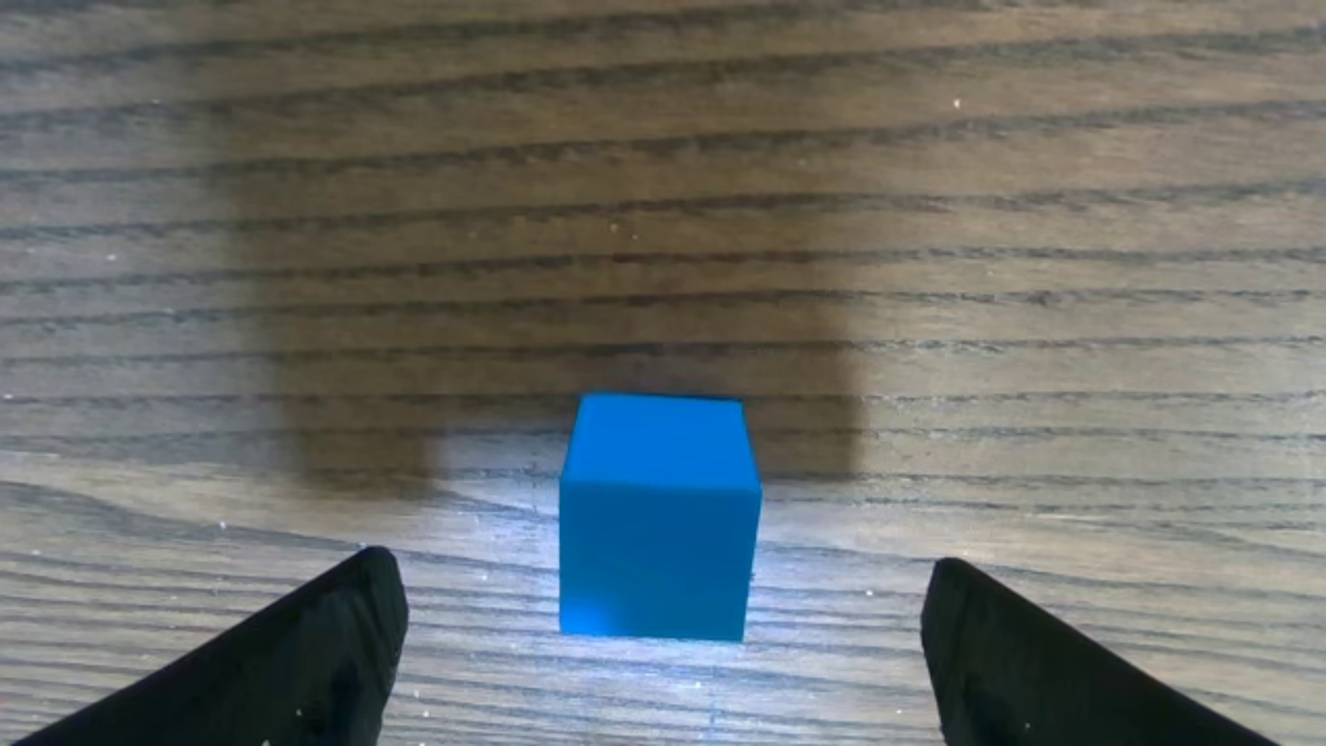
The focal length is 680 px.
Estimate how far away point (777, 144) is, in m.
0.098
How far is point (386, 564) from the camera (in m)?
0.106
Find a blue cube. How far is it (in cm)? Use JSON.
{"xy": [659, 521], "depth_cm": 8.8}
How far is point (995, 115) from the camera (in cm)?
9.7
